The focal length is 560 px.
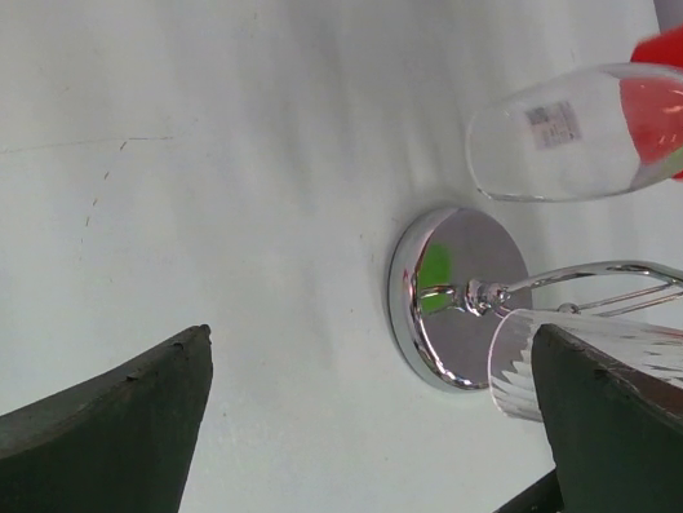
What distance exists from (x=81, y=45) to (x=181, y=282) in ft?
0.440

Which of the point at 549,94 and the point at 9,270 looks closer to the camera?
the point at 549,94

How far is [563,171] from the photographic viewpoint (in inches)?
9.19

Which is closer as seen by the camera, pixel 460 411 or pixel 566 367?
pixel 566 367

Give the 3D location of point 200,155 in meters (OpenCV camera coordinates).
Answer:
(-0.081, -0.058, 0.330)

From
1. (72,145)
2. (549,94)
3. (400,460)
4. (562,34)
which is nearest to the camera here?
(549,94)

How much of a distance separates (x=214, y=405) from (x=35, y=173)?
0.151m

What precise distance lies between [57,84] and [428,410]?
1.018ft

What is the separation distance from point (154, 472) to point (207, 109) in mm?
263

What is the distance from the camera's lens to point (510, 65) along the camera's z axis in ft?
1.702

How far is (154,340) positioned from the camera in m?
0.301

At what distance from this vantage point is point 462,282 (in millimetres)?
415

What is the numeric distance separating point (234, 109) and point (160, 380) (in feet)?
0.854

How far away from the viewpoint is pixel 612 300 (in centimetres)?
56.8

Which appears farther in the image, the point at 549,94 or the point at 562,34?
the point at 562,34

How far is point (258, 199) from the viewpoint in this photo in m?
0.347

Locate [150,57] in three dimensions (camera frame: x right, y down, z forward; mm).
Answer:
(-107, -112, 320)

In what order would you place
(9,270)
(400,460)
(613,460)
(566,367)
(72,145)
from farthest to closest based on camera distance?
(400,460) > (72,145) > (9,270) > (566,367) > (613,460)

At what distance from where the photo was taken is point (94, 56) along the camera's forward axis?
0.303m

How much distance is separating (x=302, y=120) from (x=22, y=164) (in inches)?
6.59

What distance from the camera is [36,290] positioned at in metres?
0.273

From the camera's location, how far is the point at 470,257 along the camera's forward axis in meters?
0.425

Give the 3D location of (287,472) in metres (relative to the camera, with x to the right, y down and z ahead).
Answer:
(-0.032, 0.130, 0.335)
